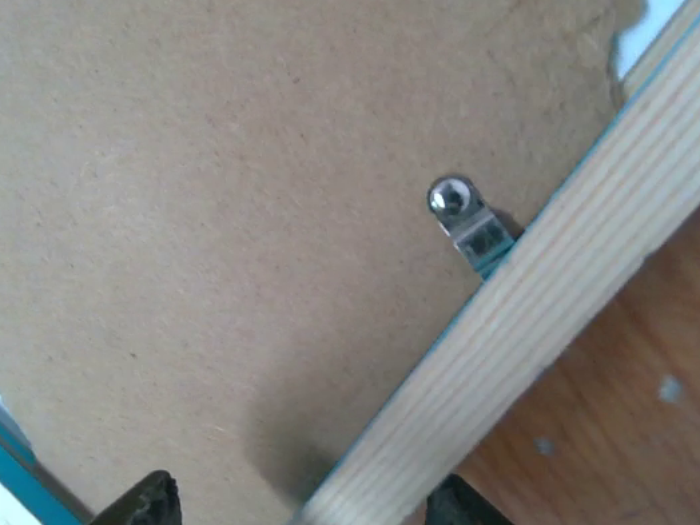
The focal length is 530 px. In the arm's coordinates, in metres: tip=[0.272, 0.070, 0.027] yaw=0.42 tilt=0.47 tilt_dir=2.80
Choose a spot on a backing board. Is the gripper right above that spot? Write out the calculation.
Backing board: at (178, 223)
Going straight down, the gripper lands at: (317, 475)
Gap right in the image ≈ -0.037 m
Gap up in the image ≈ 0.048 m
Image right, in the arm's axes = (cos(yaw), sin(yaw)) = (cos(0.42), sin(0.42)) = (0.913, 0.408)
Image up, in the arm's axes = (-sin(yaw), cos(yaw)) = (-0.408, 0.913)
Move = gap right × image right + gap up × image up = -0.037 × (0.913, 0.408) + 0.048 × (-0.408, 0.913) = (-0.053, 0.029) m
Goal = tip + move = (0.272, 0.070) + (-0.053, 0.029) = (0.219, 0.099) m
Distance to move = √((-0.053)² + 0.029²) = 0.060 m
Lined up (within 0.02 m)? 0.060 ≥ 0.02, so no
